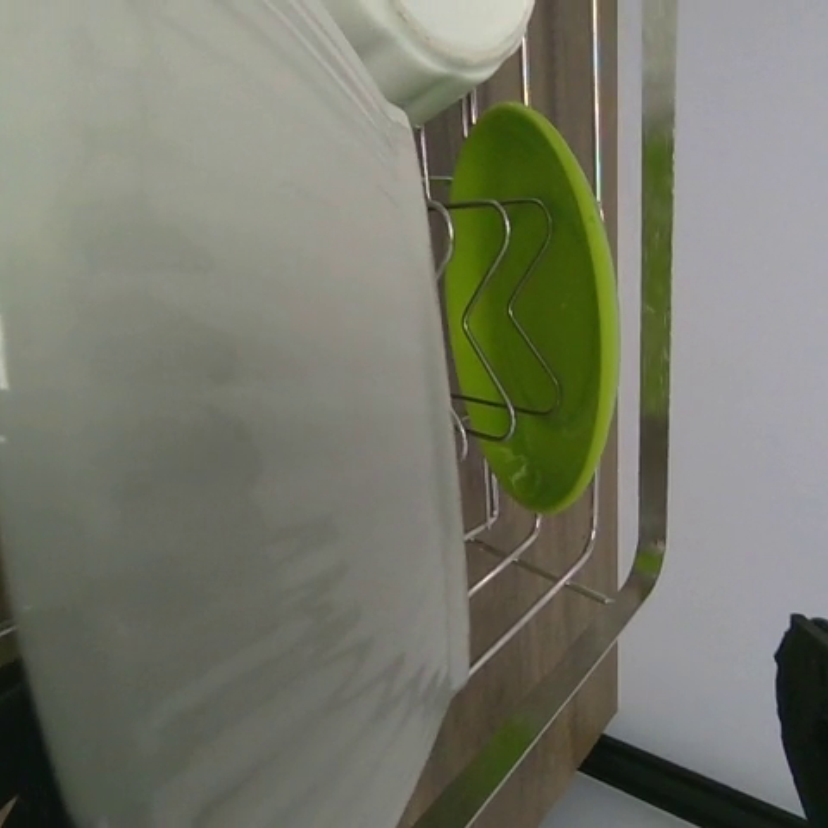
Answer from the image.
left or right for the lime-green plate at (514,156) Answer: right
What is the projected distance from the fingertips to the lime-green plate along the approach direction, in inches? Answer: around 7.1 inches
how about the lime-green plate, up or down from the gripper's centerline in the gripper cam? Answer: up
